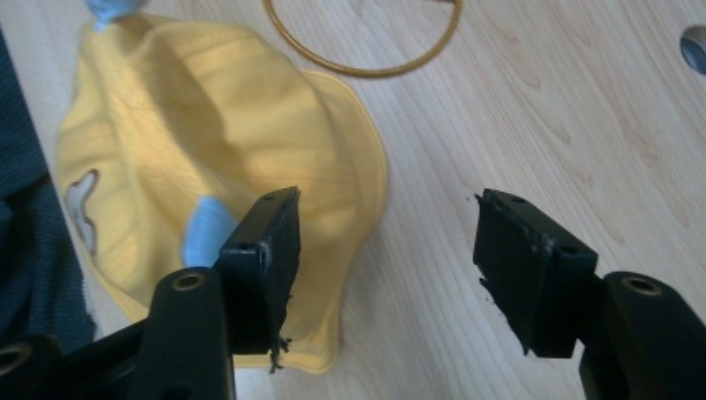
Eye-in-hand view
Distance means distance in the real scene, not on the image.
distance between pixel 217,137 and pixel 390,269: 0.146 m
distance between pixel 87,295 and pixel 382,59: 0.282 m
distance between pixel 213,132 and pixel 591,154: 0.280 m
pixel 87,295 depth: 0.265 m
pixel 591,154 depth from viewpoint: 0.283 m
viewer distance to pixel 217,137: 0.150 m
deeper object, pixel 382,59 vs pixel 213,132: Pixel 382,59
